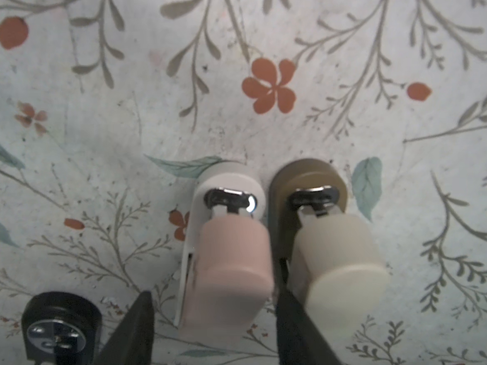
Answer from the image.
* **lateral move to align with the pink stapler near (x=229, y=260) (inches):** right 0.2
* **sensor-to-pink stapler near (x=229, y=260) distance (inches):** 2.8
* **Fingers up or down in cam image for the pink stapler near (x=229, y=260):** up
